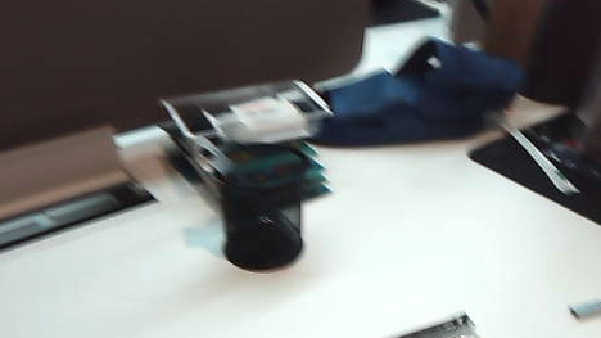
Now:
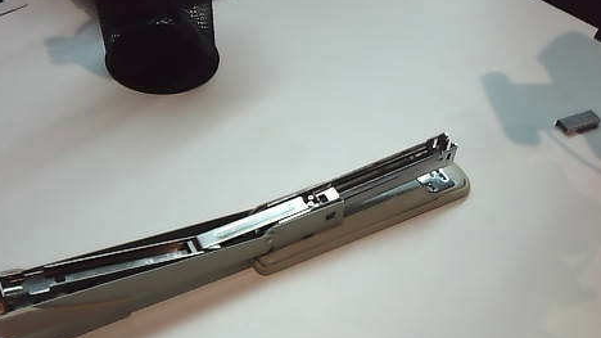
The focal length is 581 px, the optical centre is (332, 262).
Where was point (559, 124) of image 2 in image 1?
[571, 310]
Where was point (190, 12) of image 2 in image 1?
[286, 215]
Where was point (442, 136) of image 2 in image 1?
[465, 317]
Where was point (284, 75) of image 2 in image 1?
[351, 261]
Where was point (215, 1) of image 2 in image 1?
[306, 206]
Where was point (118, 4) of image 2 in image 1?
[237, 211]
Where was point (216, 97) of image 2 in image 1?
[298, 275]
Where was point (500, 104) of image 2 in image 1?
[524, 292]
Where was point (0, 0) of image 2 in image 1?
[156, 200]
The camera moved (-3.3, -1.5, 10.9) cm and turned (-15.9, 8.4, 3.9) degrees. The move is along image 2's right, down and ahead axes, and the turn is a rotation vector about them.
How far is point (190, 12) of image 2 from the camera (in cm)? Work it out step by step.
Match in image 1: (286, 215)
Lens distortion: small
Corrected for the turn = (286, 215) rotated by (15.9, -8.4, -3.9) degrees = (183, 48)
Parallax in y = 48 − 12 = 36 px
Pixels from centre = 48 − 262 = -214 px
Depth = (focal length × move down − pixels from centre × move ahead) / parallax = (581 × (-1.5) − (-214) × 10.9) / 36 = (-871.5 − (-2332.6)) / 36 = 1461.1 / 36 = 40.6 cm
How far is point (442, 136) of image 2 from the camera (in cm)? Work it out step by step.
Match in image 1: (465, 317)
Lens distortion: small
Corrected for the turn = (465, 317) rotated by (15.9, -8.4, -3.9) degrees = (376, 149)
Parallax in x = 376 − 442 = -66 px
Pixels from centre = 376 − 332 = 44 px
Depth = (focal length × move right − pixels from centre × move ahead) / parallax = (581 × (-3.3) − 44 × 10.9) / (-66) = (-1917.3 − 479.6) / (-66) = -2396.9 / (-66) = 36.3 cm
